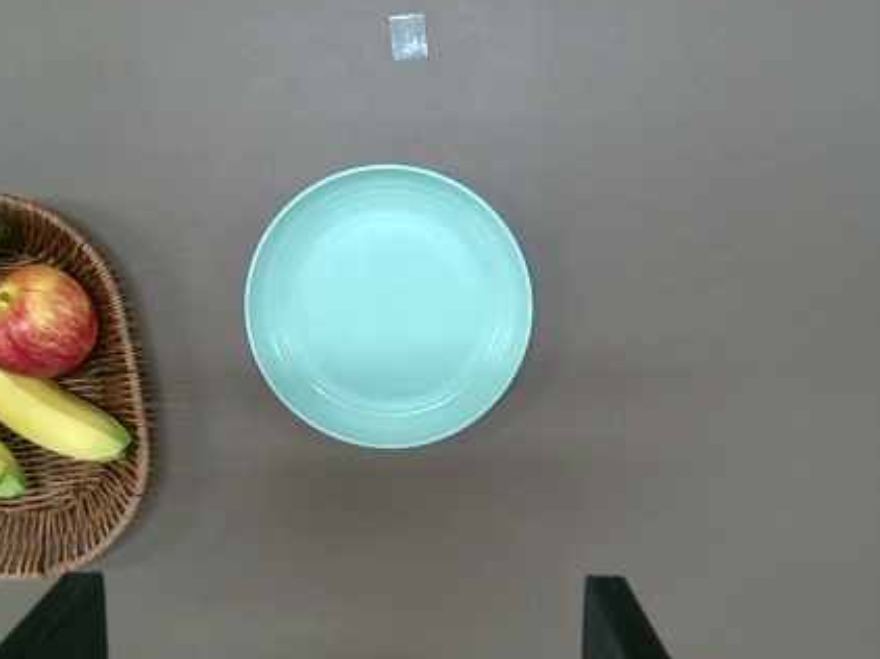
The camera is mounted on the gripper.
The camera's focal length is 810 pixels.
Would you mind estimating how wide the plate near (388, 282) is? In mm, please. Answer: About 198 millimetres, judging by the image.
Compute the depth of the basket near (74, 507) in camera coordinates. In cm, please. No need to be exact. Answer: The camera is 59 centimetres from the basket near (74, 507).
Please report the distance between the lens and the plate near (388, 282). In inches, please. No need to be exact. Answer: About 23 inches.
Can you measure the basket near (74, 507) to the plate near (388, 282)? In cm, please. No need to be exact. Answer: Straight line: 29 centimetres.
